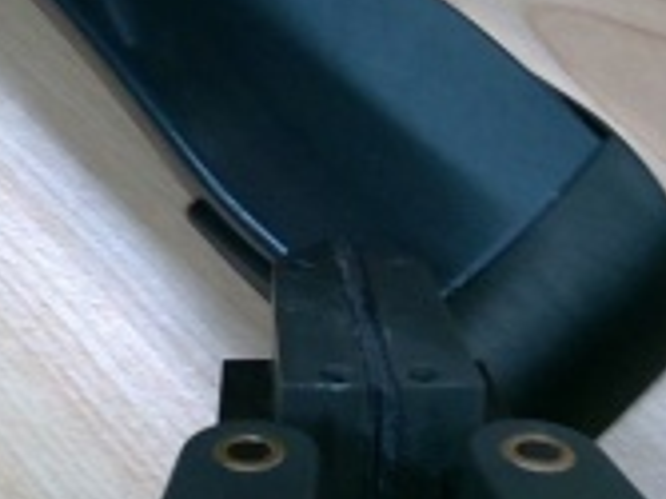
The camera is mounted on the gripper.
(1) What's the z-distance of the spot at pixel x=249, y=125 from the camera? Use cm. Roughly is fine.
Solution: 12 centimeters
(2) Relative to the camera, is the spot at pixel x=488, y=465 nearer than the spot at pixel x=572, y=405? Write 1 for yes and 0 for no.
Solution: 1
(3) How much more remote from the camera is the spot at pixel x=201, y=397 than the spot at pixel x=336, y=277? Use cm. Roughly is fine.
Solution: 3 centimeters
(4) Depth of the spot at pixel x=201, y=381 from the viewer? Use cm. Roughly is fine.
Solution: 12 centimeters
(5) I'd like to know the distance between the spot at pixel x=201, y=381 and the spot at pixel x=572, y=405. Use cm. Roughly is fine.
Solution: 5 centimeters
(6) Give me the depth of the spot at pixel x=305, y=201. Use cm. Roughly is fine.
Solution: 12 centimeters
